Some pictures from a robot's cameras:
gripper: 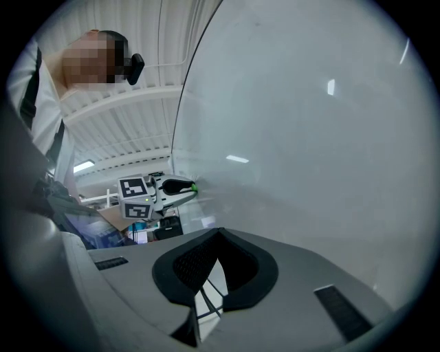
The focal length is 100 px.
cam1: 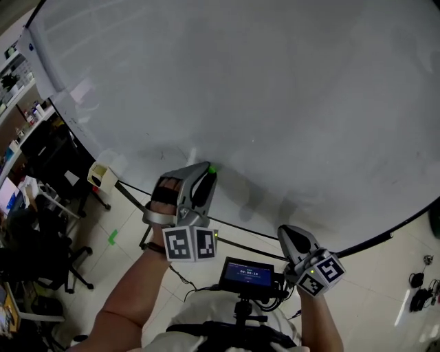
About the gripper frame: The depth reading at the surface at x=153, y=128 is 199 cm.
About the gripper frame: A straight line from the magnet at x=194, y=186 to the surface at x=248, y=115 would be 25 cm long.
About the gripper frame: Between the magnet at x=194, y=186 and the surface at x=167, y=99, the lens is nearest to the magnet at x=194, y=186.
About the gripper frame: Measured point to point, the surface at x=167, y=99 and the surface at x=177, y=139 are 163 cm apart.
